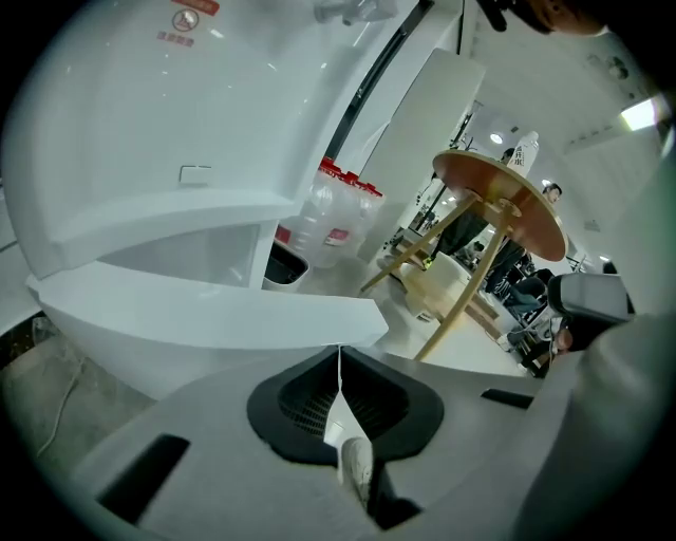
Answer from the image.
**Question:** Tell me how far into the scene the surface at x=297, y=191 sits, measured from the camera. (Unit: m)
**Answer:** It's 0.206 meters away.

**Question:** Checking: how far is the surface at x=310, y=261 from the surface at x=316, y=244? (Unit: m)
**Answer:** Straight line: 0.096 meters.

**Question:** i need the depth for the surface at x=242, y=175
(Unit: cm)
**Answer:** Close to 14.7 centimeters.

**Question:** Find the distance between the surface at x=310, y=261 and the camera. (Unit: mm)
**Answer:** Maybe 693 millimeters.

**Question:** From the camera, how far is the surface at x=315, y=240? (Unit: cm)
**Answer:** Its depth is about 60.8 centimeters.

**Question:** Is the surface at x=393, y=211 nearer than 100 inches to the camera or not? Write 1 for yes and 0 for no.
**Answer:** 1

